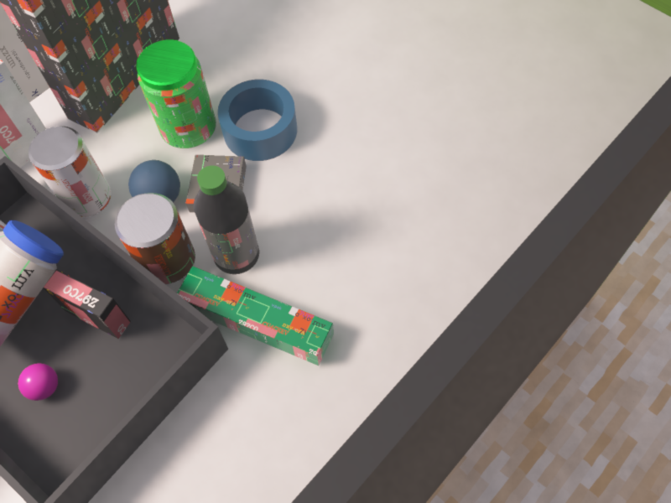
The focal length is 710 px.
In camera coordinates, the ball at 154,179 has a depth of 0.906 metres.
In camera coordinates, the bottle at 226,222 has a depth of 0.798 metres.
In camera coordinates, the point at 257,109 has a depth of 1.032 metres.
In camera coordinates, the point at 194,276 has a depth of 0.870 metres.
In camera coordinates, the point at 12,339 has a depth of 0.875 metres.
